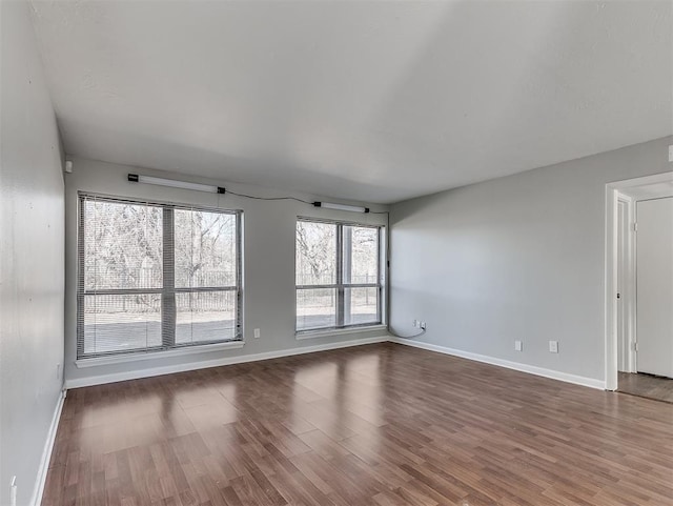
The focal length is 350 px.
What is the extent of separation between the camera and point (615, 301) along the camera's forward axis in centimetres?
368

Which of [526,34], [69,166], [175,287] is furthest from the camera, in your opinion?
[175,287]

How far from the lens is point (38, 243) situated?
6.50 ft

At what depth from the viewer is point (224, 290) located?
472 cm

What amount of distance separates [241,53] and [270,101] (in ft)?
1.84

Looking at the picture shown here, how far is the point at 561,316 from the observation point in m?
3.98

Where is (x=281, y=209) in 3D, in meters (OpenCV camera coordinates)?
(-0.82, -0.64, 5.18)

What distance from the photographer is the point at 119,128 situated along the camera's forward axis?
3029 mm

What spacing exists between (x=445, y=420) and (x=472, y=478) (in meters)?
0.82

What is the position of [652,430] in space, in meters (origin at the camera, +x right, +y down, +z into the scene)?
(2.46, 1.38, 2.71)

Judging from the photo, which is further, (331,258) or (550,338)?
(331,258)

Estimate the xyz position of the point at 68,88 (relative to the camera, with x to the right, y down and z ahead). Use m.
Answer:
(-1.82, -1.11, 2.37)

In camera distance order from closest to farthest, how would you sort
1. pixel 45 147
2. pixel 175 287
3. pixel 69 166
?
pixel 45 147
pixel 69 166
pixel 175 287

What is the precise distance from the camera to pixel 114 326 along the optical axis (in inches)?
155

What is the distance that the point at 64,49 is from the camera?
6.43 ft

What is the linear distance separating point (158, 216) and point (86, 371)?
1.88 meters

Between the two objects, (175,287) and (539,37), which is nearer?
(539,37)

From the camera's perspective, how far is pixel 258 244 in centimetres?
494

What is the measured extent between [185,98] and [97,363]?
120 inches

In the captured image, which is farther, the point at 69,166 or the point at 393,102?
the point at 69,166

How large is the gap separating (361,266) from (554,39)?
461 cm

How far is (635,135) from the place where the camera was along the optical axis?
3197 millimetres

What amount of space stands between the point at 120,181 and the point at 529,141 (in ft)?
14.4
